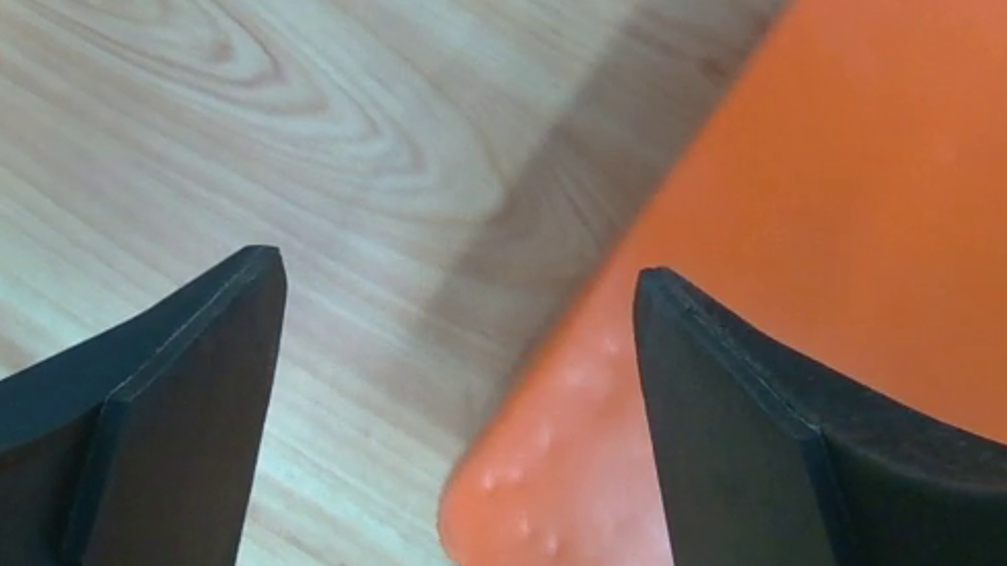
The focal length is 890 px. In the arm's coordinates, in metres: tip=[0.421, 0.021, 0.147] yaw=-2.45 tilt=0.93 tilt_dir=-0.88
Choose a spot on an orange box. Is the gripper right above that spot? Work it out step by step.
Orange box: pixel (962, 200)
Going straight down, the gripper lands at: (460, 251)
Error right in the picture ≈ 0.123 m
Error up in the picture ≈ 0.017 m
Picture right, in the arm's axes = (cos(yaw), sin(yaw)) = (cos(-2.45), sin(-2.45)) = (-0.770, -0.638)
Picture up, in the arm's axes = (-sin(yaw), cos(yaw)) = (0.638, -0.770)
Move = error right × picture right + error up × picture up = 0.123 × (-0.770, -0.638) + 0.017 × (0.638, -0.770) = (-0.084, -0.092) m
Target = tip + move = (0.421, 0.021) + (-0.084, -0.092) = (0.337, -0.071) m
Length of the move = √((-0.084)² + (-0.092)²) = 0.125 m
Lined up (within 0.02 m)? 0.125 ≥ 0.02, so no
